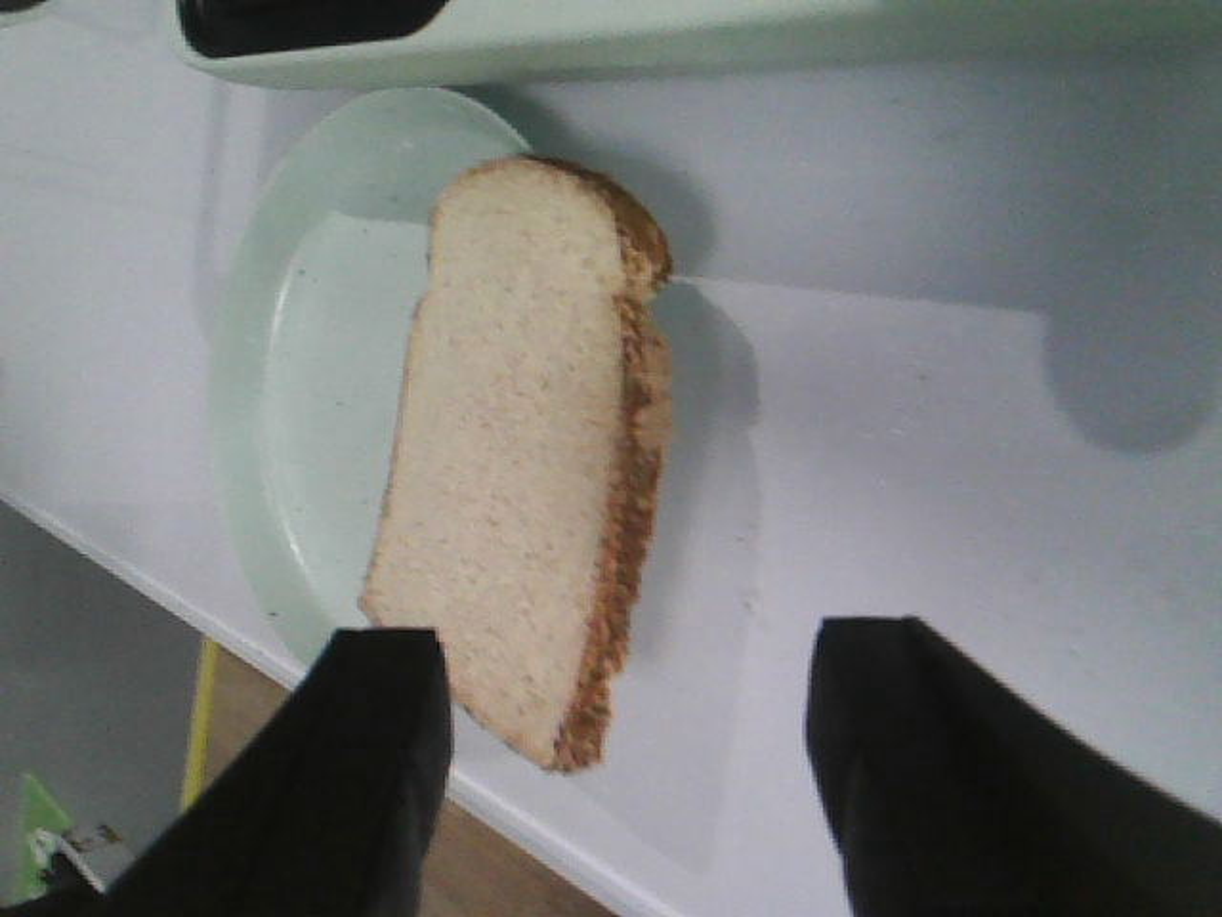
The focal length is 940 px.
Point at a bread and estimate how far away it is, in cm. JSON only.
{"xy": [526, 459], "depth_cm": 23.1}
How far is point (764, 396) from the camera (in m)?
0.230
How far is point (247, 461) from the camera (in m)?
0.349
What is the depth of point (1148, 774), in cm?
17.8
